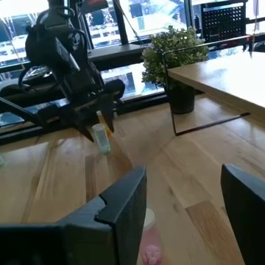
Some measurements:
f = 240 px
Q: lateral offset of the pink bottle at [148, 243] from the end effector's fingertips. -> left: 3.1 centimetres
Looking down the gripper's axis, how far ahead of the tips is the pink bottle at [148, 243]? -> 12.6 centimetres
Determine the vertical component, in the gripper camera image, of the pink bottle at [148, 243]'s offset from the gripper's pointing line. -> down: 17.0 centimetres
